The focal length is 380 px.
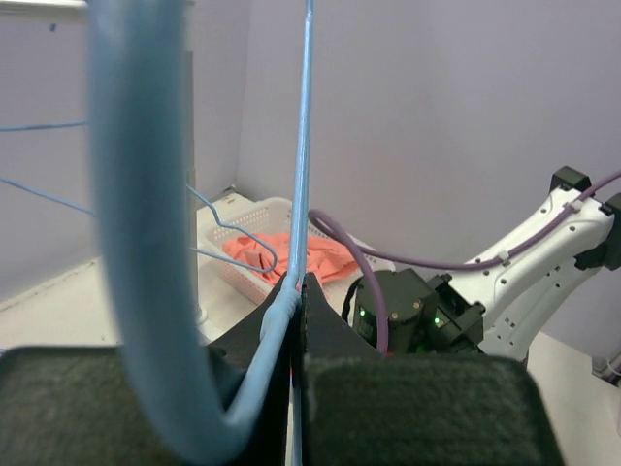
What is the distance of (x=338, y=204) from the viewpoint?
39.38 inches

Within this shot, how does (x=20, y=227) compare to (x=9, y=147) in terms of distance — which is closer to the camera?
(x=9, y=147)

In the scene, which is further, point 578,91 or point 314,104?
point 314,104

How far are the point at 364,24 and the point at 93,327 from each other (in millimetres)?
784

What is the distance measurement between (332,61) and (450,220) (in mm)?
450

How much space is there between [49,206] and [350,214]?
2.147 feet

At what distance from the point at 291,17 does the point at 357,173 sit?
38.7 centimetres

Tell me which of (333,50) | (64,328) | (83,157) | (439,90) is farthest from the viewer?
(333,50)

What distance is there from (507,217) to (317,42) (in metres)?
0.57

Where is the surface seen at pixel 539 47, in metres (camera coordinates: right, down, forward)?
(0.389, -0.329, 0.651)

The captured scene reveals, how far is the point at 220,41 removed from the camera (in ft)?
2.79

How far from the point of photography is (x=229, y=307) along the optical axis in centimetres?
74.3

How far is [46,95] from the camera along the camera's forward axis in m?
0.59

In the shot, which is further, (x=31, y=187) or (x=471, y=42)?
(x=471, y=42)

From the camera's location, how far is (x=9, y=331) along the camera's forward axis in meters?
0.61

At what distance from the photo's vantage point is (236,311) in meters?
0.74

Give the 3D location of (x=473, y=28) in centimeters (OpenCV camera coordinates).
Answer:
(28.9, -38.3, 69.1)

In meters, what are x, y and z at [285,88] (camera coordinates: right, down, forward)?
(-0.077, -0.368, 0.943)

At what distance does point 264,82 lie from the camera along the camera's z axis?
3.167 feet

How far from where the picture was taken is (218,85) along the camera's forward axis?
2.978 ft

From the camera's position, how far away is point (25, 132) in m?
0.59

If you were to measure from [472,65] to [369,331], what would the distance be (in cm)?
62.2

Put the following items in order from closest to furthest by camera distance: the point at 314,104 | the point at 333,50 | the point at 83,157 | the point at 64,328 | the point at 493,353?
the point at 493,353 → the point at 64,328 → the point at 83,157 → the point at 333,50 → the point at 314,104
